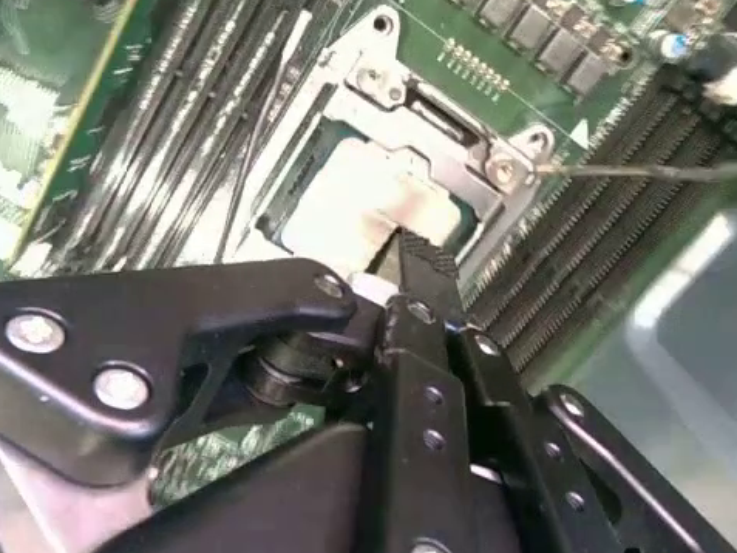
Question: How far away from the viewer does the point at <705, 539> sit?
Answer: Depth: 0.098 meters.

Question: From the camera, how far is the point at <598, 59>?
Answer: Somewhere near 0.172 meters.

Question: whats closer to the camera the point at <555, 410> or the point at <286, 153>
Answer: The closer one is the point at <555, 410>.

Question: What's the range from the camera to the point at <689, 108>?
Answer: 0.179 meters from the camera.

Question: Camera distance of the point at <252, 135>?
Answer: Close to 0.180 meters.

Question: I'm wondering how far the point at <689, 108> is from the point at <286, 153>.
Answer: My estimate is 0.118 meters.

Question: The point at <555, 410> and the point at <252, 135>: distance?
Answer: 0.115 meters or so.

Question: Depth estimate for the point at <221, 54>, please.
Answer: 0.170 meters.

